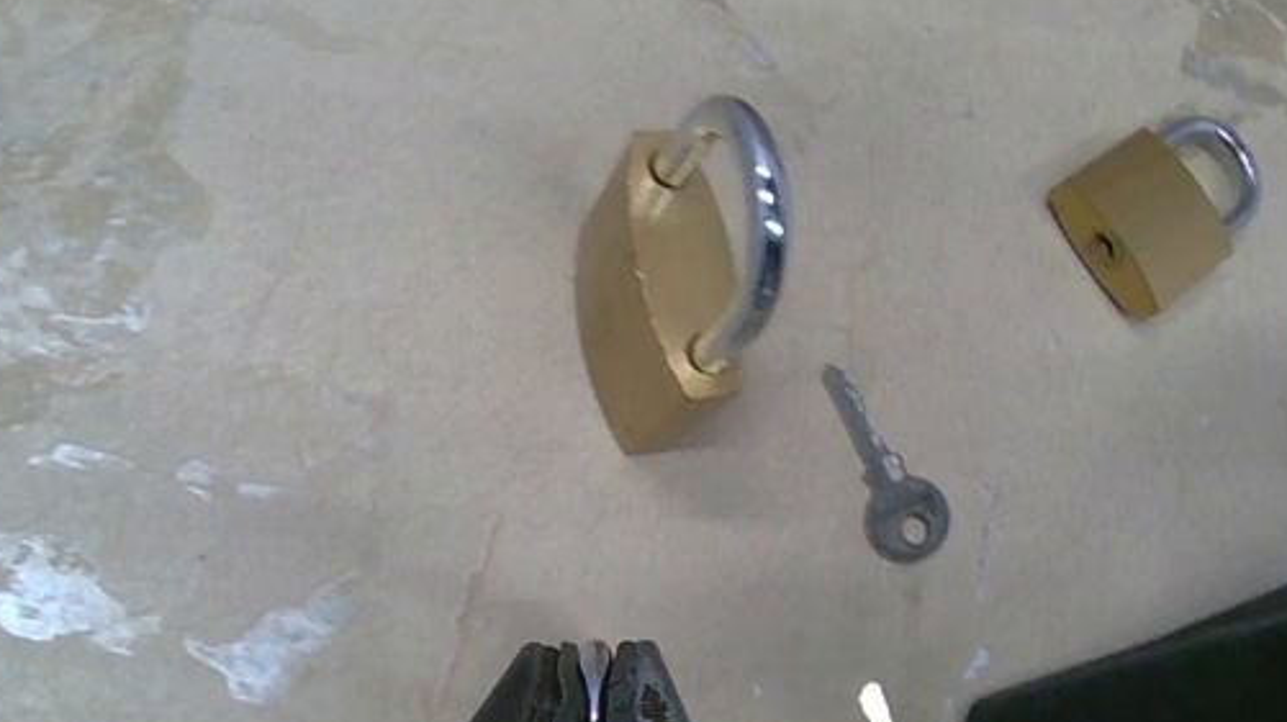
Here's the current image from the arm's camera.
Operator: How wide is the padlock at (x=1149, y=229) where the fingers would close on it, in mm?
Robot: The padlock at (x=1149, y=229): about 36 mm.
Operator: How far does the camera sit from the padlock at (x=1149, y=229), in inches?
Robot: Estimated at 9.8 in.
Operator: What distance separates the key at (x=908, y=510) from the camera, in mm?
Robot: It's about 230 mm away.
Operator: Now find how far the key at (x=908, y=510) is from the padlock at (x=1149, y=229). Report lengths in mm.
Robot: About 88 mm.
